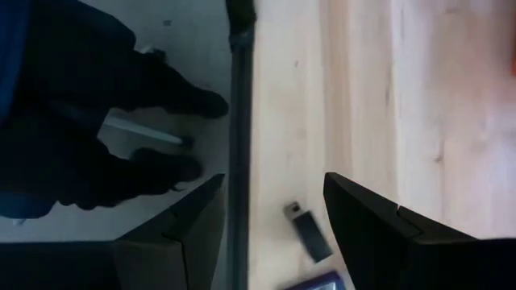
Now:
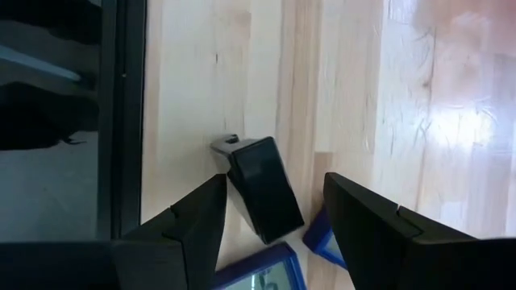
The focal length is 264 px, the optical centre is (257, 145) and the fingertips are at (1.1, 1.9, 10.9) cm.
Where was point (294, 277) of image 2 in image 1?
out of view
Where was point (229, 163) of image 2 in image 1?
[293, 225]
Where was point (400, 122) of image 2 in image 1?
[418, 190]
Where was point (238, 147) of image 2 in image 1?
[297, 214]
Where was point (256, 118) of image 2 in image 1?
[312, 195]
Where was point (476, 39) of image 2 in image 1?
[482, 122]
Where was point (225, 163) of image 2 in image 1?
[291, 225]
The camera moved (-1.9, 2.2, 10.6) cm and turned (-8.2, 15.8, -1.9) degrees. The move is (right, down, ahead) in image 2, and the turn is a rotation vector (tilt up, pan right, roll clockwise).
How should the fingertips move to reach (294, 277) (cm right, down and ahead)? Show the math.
Same point in image 1: out of view, so can't triangulate
Estimated depth ≈ 14.9 cm
Right of the camera = (x - centre x) · depth / focal length = (294 - 257) · 14.9 / 264 = 2.1 cm
Down from the camera = (y - centre y) · depth / focal length = (277 - 145) · 14.9 / 264 = 7.5 cm
Offset = (right, down, depth) - fingertips = (2.1, 7.5, 14.9) - (1.1, 1.9, 10.9) = (1.0, 5.6, 4.0) cm
Between the fingers? no
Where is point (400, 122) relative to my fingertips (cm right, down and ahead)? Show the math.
Same point in image 1: (418, 190)
Lens distortion: small
Corrected for the turn = (418, 190) rotated by (8.2, -15.8, 1.9) degrees = (328, 152)
Parallax in x = 328 - 400 = -72 px
Pixels from centre = 328 - 257 = 71 px
Depth = (focal length · move right - pixels from centre · move ahead) / parallax = (264 · (-1.9) - 71 · 10.6) / (-72) = (-501.6 - 752.6) / (-72) = -1254.2 / (-72) = 17.4 cm
Right of the camera = (x - centre x) · depth / focal length = (400 - 257) · 17.4 / 264 = 9.4 cm
Down from the camera = (y - centre y) · depth / focal length = (122 - 145) · 17.4 / 264 = -1.5 cm
Offset = (right, down, depth) - fingertips = (9.4, -1.5, 17.4) - (1.1, 1.9, 10.9) = (8.3, -3.4, 6.5) cm
Between the fingers? no
